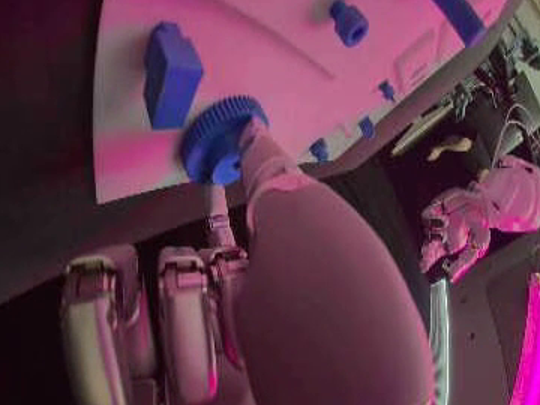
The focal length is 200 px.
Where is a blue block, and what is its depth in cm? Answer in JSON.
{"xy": [174, 69], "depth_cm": 4.6}
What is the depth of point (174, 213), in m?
0.21
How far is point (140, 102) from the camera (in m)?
0.07
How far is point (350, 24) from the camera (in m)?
0.06
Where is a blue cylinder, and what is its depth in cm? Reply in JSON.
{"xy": [351, 26], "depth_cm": 6.1}
